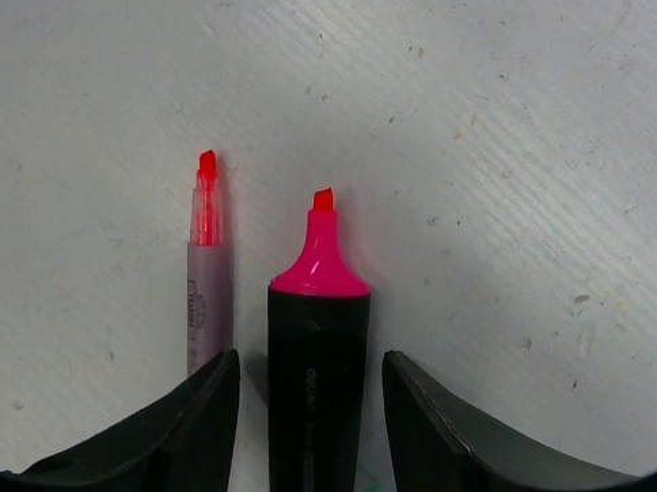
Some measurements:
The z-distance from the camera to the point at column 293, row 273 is 14.1 centimeters.
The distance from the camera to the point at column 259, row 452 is 16.1 centimeters.
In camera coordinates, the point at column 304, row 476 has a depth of 14.6 centimeters.
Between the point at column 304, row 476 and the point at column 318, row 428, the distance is 1.5 centimeters.
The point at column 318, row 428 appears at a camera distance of 14.2 centimeters.
